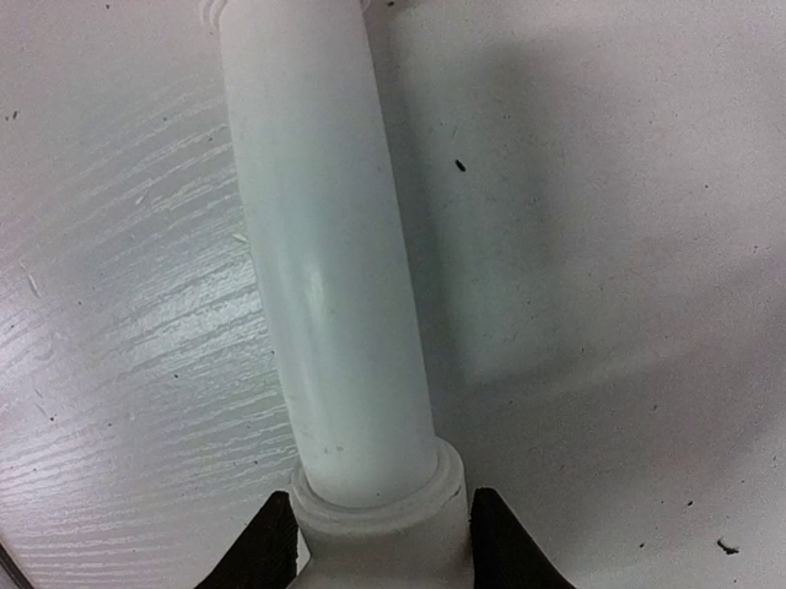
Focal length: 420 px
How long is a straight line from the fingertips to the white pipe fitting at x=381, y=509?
Approx. 1.1 inches
